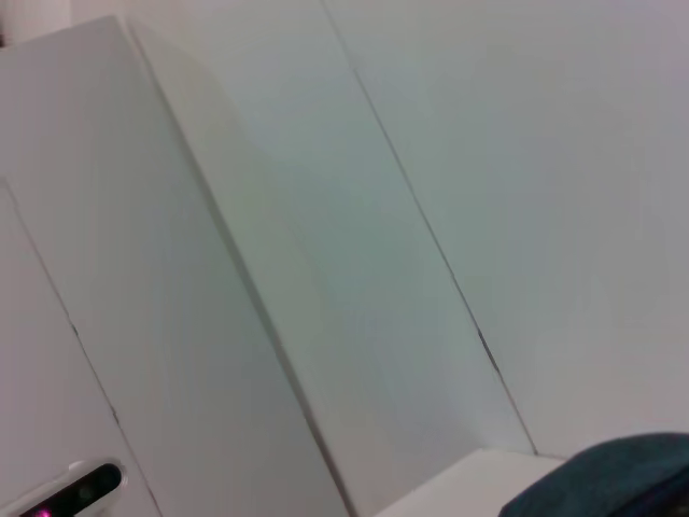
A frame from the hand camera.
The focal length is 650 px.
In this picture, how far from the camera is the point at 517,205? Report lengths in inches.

23.3 inches.

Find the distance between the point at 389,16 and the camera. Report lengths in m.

0.630 metres.

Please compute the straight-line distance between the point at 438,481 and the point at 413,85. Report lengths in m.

0.448 metres.

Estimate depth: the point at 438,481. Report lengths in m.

0.763 metres.

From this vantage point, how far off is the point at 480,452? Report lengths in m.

0.798 metres.

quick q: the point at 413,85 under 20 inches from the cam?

No.

